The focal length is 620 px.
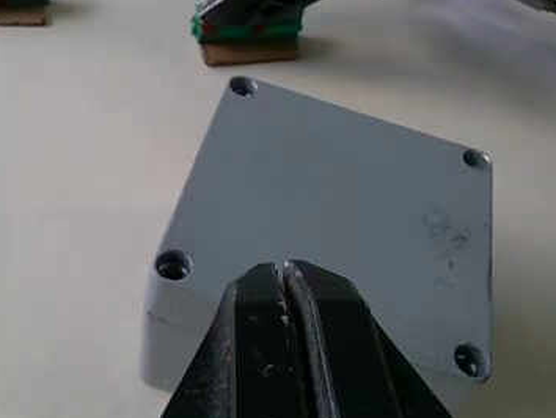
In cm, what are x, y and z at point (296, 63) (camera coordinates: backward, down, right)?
(-27.1, -6.2, 0.7)

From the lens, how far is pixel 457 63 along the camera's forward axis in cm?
30.0

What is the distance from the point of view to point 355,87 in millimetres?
270

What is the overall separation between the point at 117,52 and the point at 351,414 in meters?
0.222

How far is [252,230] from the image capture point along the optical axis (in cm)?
14.0

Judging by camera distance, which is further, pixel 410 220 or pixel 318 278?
pixel 410 220

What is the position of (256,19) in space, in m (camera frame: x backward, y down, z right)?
(-0.255, -0.077, -0.009)

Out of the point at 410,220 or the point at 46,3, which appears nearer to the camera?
the point at 410,220

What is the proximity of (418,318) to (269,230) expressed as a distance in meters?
0.038

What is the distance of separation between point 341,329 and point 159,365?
8.9 cm

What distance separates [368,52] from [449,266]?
0.523 ft

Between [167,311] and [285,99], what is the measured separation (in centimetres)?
7.3

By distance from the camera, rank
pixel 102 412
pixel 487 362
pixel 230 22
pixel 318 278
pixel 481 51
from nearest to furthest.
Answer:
1. pixel 318 278
2. pixel 487 362
3. pixel 102 412
4. pixel 230 22
5. pixel 481 51

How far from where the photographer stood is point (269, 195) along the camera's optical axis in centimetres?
15.0

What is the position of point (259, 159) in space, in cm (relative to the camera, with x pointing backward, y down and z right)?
(-16.1, -1.3, -0.5)

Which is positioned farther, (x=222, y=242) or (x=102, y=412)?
(x=102, y=412)

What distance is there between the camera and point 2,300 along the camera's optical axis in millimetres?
175

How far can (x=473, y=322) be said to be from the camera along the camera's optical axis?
5.63 inches

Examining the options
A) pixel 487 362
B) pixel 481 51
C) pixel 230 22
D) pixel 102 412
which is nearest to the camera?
pixel 487 362

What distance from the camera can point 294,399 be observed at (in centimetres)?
6.3

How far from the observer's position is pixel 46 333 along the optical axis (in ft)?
0.565

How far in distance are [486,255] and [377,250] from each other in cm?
3.0

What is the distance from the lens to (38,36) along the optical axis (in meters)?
0.249
